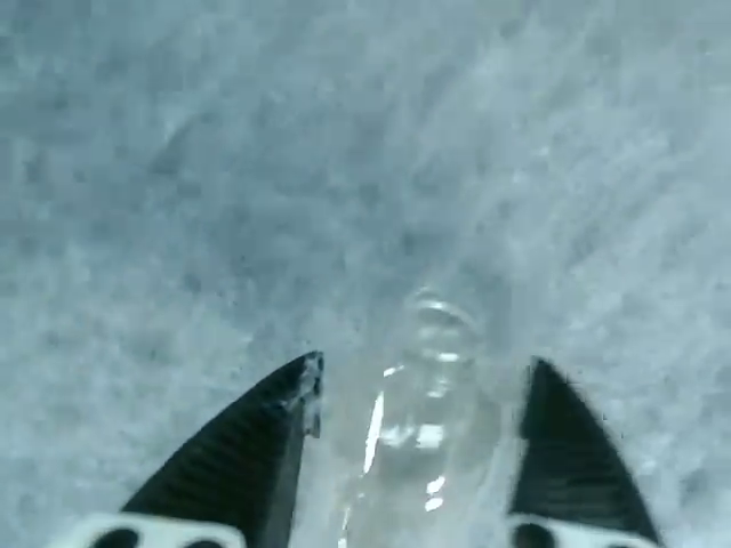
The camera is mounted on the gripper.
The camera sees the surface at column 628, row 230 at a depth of 11.3cm.
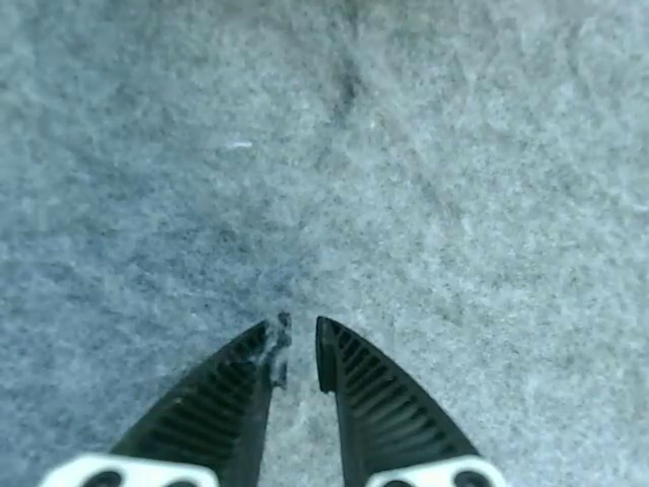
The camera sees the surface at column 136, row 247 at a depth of 12.4cm.
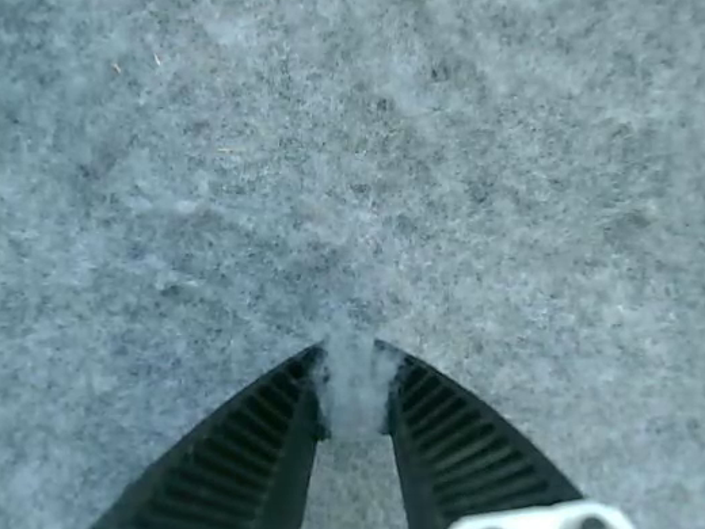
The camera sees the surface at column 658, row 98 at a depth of 12.9cm.
